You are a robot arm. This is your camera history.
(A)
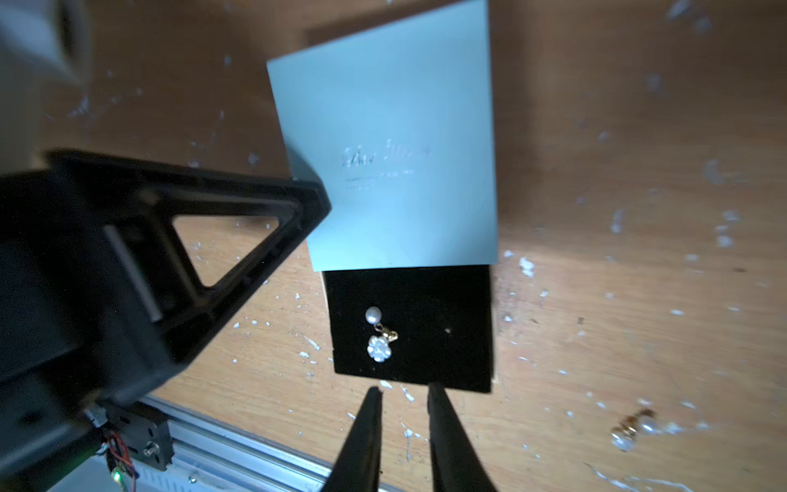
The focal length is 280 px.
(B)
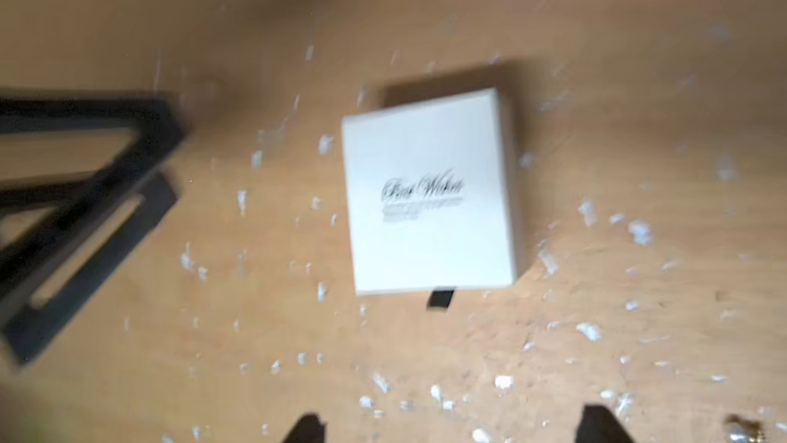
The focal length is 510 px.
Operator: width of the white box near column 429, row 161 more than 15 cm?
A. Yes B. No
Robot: B
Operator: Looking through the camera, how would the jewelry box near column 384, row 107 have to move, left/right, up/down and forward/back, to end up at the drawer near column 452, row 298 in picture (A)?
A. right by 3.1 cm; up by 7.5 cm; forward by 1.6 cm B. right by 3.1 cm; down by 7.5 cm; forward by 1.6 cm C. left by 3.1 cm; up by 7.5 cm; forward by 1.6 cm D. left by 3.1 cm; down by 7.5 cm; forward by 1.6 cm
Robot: B
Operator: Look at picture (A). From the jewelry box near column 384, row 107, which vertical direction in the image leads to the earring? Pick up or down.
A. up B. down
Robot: B
